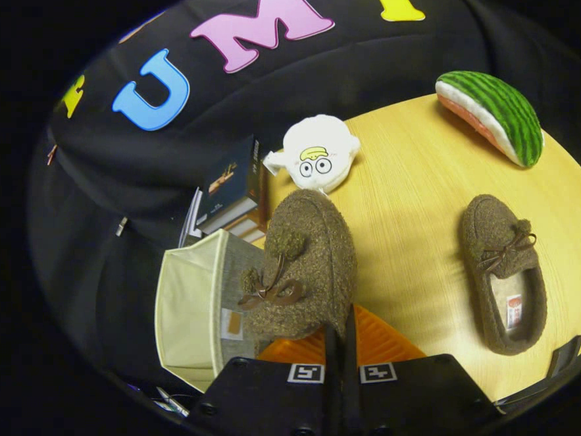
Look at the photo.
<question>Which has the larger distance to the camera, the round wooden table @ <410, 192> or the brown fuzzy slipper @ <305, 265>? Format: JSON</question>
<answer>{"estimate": "round wooden table"}</answer>
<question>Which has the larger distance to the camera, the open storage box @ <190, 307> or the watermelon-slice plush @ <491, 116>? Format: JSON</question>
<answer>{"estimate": "open storage box"}</answer>
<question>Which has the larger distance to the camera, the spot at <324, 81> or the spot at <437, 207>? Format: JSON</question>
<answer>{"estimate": "spot at <324, 81>"}</answer>
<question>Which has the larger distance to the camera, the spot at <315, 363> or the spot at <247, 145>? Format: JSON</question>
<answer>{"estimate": "spot at <247, 145>"}</answer>
